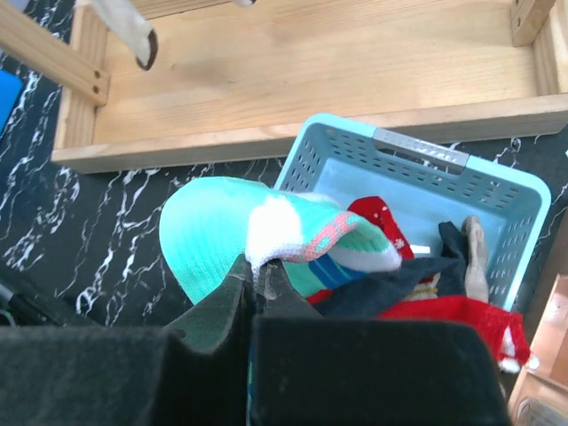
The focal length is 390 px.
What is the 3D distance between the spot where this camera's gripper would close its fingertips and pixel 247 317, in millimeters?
61

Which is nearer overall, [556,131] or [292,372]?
[292,372]

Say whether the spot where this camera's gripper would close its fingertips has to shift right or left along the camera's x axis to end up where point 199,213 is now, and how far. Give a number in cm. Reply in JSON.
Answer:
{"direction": "left", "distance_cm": 2.6}

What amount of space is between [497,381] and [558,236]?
39.1cm

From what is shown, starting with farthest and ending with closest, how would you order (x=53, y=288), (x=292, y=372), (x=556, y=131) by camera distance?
1. (x=53, y=288)
2. (x=556, y=131)
3. (x=292, y=372)

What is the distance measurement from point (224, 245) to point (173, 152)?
31.5 cm

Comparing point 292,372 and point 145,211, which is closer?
point 292,372

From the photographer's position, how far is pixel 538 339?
1.077 ft

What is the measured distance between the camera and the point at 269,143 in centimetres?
40.9

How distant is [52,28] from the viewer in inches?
23.87

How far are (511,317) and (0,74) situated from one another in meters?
0.73

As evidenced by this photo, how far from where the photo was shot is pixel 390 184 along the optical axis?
40.3cm

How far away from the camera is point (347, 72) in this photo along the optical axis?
1.451 feet

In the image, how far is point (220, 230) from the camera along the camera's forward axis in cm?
15.6

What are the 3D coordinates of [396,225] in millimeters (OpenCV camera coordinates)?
(104, 12, 358)

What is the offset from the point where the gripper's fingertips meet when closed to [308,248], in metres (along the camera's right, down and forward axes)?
(0.019, -0.006, -0.012)

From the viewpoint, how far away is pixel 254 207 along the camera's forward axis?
5.88 inches

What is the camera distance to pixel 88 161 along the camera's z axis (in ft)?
1.57

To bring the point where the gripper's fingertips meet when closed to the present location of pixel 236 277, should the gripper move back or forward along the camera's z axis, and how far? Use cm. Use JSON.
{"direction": "back", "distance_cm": 3.7}

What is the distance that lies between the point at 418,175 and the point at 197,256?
27.0 cm

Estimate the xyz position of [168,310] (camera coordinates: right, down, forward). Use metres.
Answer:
(-0.137, 0.115, 0.450)

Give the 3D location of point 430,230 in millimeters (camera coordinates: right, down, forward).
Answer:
(145, 17, 380)

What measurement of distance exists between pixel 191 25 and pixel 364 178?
1.055ft

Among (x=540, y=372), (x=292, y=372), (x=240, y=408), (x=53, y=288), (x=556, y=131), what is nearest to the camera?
(x=292, y=372)

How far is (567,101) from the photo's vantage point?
1.074 ft

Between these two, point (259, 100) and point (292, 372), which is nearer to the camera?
point (292, 372)

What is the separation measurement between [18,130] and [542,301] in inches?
27.93
